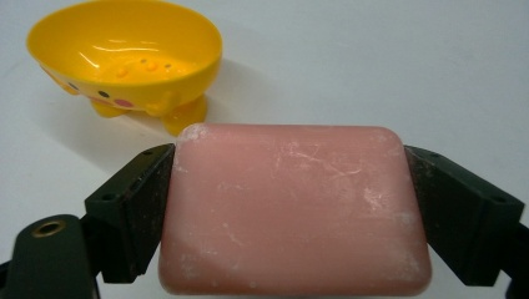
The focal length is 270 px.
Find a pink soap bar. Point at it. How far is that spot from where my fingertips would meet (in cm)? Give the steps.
Where the fingertips would meet: pixel (285, 165), depth ~ 11.2 cm
Pink soap bar: pixel (295, 222), depth ~ 7.4 cm
Forward = object depth - fingertip depth = 7.4 - 11.2 = -3.8 cm
Right of the fingertips ~ 0.0 cm
Down from the fingertips ~ 1.3 cm
Straight-line distance = sqrt(forward**2 + right**2 + down**2) = sqrt((-3.8)**2 + 0.0**2 + 1.3**2) = 4.0 cm
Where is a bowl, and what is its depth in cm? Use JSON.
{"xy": [129, 52], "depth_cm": 19.3}
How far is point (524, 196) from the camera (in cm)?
15.2
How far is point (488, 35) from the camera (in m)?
0.222
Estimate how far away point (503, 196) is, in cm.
6.4
